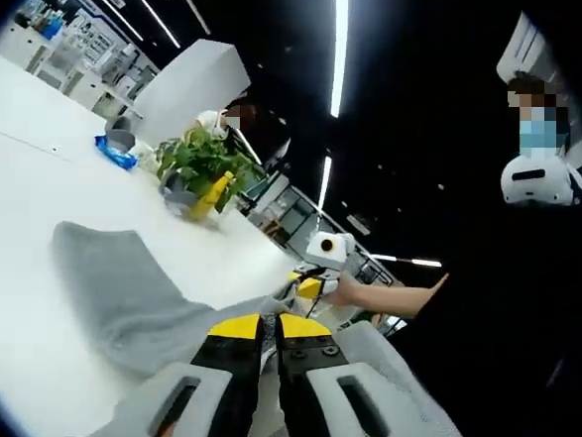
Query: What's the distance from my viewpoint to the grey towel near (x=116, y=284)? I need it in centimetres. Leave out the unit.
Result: 18.7
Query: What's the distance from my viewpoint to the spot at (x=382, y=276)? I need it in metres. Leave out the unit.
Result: 5.452
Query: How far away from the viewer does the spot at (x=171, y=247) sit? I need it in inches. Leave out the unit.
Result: 15.9
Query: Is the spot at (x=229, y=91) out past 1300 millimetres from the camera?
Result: Yes.
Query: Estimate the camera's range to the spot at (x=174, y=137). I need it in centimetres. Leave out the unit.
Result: 288.8
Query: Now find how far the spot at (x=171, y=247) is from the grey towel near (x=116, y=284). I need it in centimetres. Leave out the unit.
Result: 22.3
